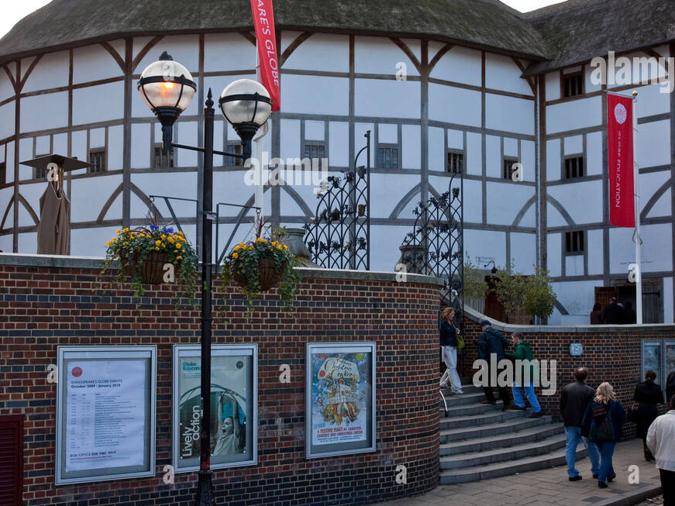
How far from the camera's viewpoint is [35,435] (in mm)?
9104

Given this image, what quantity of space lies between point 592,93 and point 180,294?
20276 mm

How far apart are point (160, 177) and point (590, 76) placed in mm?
13134

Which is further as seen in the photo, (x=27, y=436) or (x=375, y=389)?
(x=375, y=389)

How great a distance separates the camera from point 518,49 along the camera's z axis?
90.2ft

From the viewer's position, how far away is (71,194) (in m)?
25.5

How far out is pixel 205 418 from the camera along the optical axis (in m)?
8.58

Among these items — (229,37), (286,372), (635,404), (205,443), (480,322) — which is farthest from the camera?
(229,37)

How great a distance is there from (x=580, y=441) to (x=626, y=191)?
10573 mm

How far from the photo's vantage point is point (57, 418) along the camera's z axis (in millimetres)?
9202

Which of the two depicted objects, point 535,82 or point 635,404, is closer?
point 635,404

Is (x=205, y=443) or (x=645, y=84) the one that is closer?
(x=205, y=443)

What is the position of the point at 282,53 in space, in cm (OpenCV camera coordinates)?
(-152, -554, 2502)

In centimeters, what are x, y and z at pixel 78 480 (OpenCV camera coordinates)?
(-266, 234, 937)

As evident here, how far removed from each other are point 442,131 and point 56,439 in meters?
18.7

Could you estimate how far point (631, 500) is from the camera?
12.6m

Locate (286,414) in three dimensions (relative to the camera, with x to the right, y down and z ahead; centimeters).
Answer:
(-63, 197, 1121)

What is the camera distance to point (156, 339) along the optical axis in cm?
1009

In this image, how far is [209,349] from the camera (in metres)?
8.75

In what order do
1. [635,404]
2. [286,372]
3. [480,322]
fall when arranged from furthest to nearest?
[480,322] > [635,404] > [286,372]

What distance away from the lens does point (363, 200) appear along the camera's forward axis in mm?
24696

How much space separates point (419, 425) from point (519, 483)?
1858mm

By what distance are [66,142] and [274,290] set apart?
1649cm
